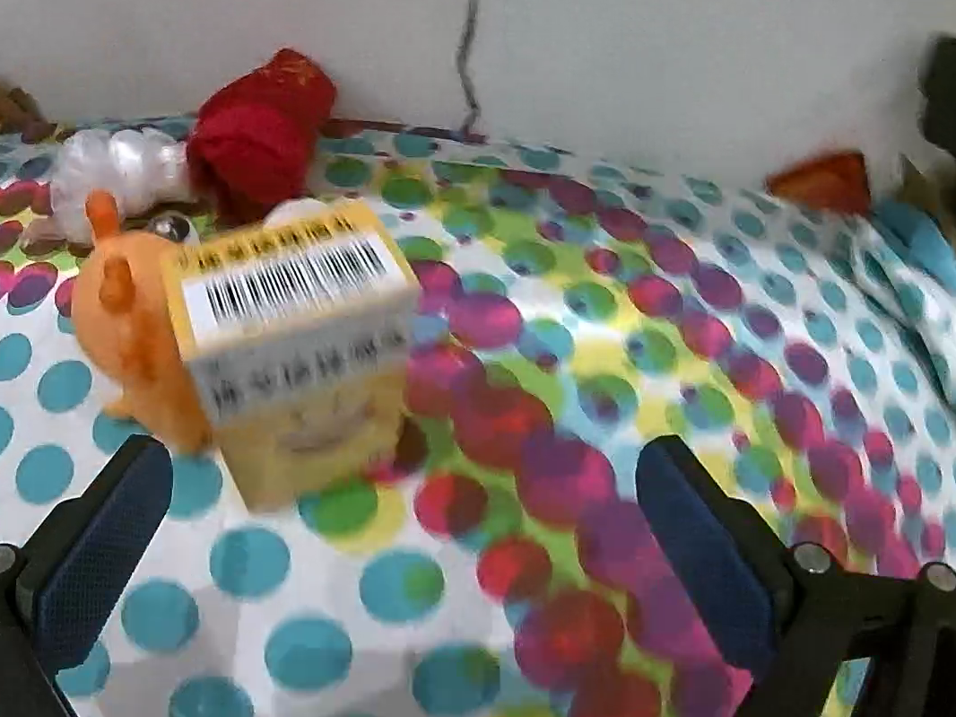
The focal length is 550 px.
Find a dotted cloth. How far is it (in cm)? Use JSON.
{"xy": [317, 651], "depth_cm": 13.1}
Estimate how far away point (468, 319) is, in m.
0.219
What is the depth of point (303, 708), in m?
0.118
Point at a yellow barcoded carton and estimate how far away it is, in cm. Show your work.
Pixel: (308, 354)
Edges: (198, 390), (417, 298)
Size in pixels = √((417 - 198)² + (390 - 298)²) = 238 px
Physical size ≈ 4.9 cm
Distance from the camera = focal length × physical size / size in pixels = 550 × 4.9 / 238 = 11.3 cm
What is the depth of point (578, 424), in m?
0.188
